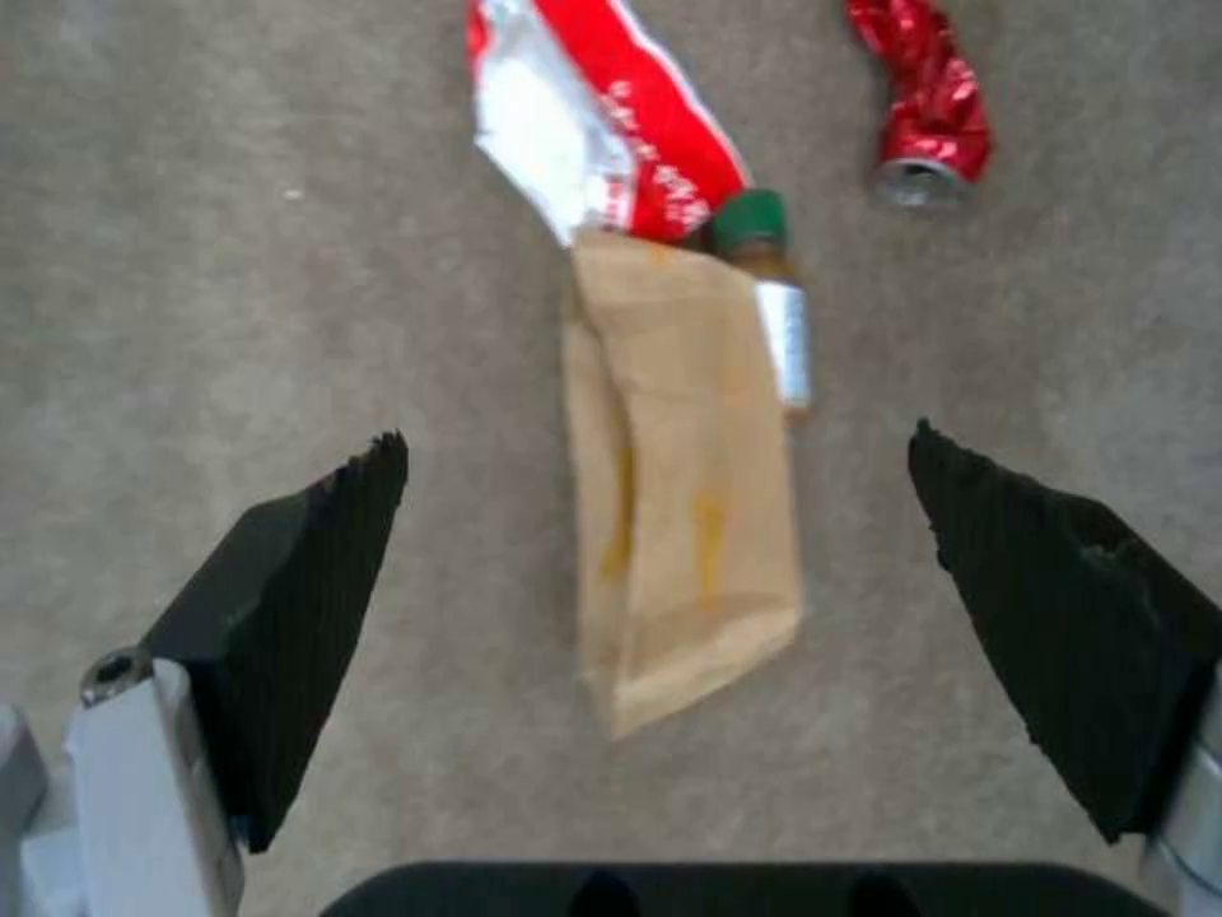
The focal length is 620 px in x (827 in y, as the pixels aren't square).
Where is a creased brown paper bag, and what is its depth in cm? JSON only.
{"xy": [689, 594], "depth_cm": 29.2}
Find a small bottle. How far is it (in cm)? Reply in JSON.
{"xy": [749, 227], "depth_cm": 33.7}
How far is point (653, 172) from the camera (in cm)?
34.5
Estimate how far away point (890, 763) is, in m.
0.353
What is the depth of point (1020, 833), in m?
0.352
